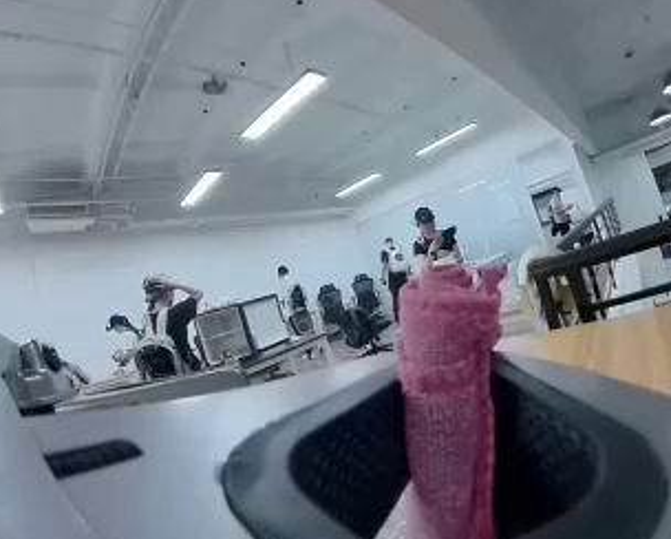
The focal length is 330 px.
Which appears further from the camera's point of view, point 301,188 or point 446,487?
point 301,188

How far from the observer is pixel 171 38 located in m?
2.431

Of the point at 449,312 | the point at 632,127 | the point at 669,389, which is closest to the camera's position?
the point at 449,312

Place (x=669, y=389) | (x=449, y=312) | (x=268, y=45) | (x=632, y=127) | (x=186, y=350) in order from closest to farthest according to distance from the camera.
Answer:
(x=449, y=312), (x=669, y=389), (x=186, y=350), (x=268, y=45), (x=632, y=127)

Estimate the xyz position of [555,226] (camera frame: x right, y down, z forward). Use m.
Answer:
(3.451, -0.567, 4.484)

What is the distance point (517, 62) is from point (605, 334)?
1.728m

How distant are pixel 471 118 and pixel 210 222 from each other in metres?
4.780

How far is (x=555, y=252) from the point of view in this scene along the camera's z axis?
3.722 ft

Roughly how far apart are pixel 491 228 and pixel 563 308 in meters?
4.357

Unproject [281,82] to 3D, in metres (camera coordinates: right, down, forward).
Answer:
(-0.770, -2.185, 3.745)

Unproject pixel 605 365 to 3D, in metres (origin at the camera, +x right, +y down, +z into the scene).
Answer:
(0.658, 0.292, 0.676)

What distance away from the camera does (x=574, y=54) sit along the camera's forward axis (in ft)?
10.124

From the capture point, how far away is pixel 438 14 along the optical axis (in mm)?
1110

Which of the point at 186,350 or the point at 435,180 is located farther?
the point at 435,180

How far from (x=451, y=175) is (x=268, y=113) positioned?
377.5cm

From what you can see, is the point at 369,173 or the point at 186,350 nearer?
the point at 186,350

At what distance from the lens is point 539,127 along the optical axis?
178.94 inches

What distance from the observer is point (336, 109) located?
4.597 m

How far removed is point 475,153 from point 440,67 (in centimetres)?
198.5

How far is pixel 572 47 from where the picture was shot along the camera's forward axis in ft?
9.716

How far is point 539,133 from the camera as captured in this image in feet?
14.950

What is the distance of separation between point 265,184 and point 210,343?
13.385 ft

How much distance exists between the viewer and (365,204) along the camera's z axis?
21.390 feet
